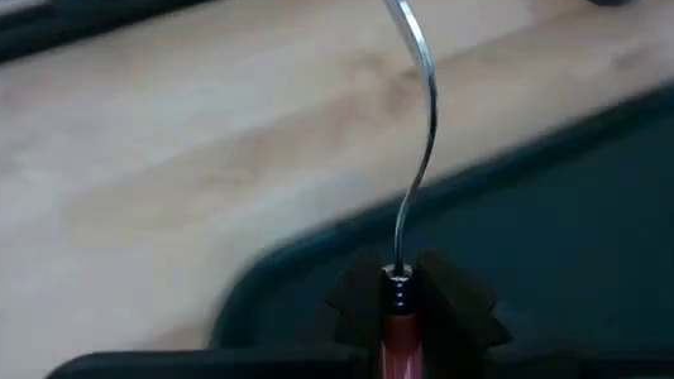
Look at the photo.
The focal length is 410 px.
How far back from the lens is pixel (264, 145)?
10.5 in.
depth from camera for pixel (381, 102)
10.9 in.
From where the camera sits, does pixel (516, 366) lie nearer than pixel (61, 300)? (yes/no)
Yes.
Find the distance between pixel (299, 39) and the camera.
11.2 in.
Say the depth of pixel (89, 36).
10.8 in.
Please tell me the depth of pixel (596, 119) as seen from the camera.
10.5 in.
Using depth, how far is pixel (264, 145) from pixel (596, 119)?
8.8 in.
